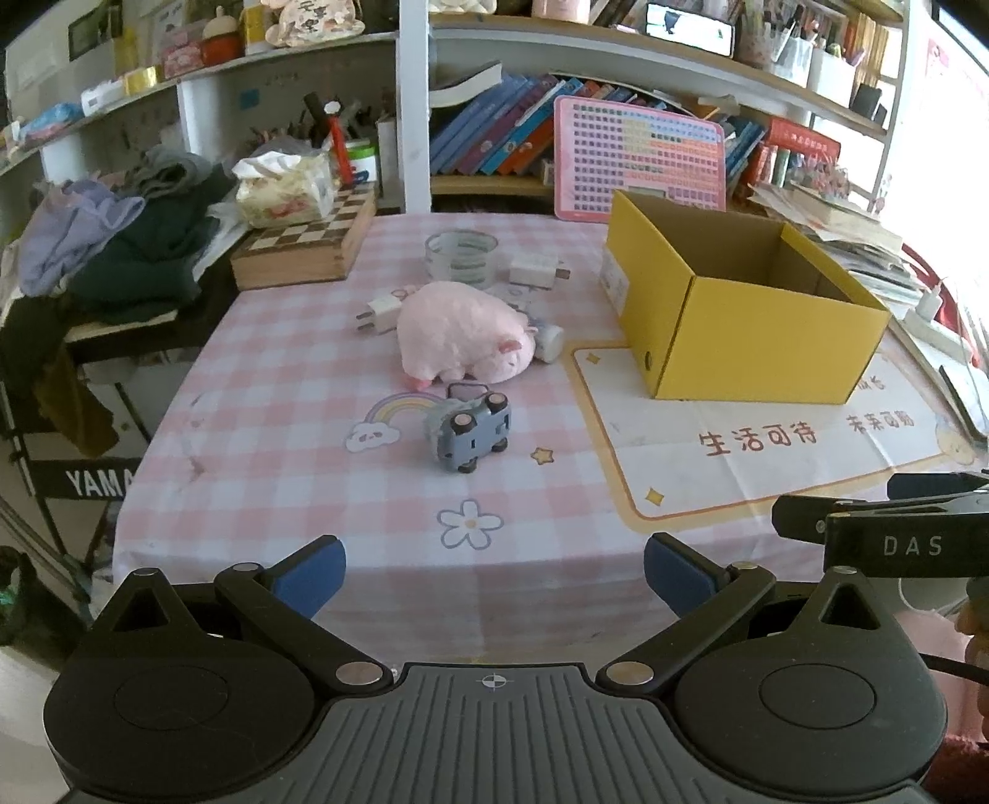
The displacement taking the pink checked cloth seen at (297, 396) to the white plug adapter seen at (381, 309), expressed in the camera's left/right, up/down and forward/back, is 2.3 inches to the right, 3.3 inches up and 2.0 inches forward.
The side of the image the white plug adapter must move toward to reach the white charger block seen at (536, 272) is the right.
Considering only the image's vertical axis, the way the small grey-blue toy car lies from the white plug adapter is down.
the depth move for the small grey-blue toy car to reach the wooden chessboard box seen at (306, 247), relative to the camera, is farther
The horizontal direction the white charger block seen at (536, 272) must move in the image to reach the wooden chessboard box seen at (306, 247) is left.
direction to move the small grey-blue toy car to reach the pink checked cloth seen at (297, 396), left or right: left
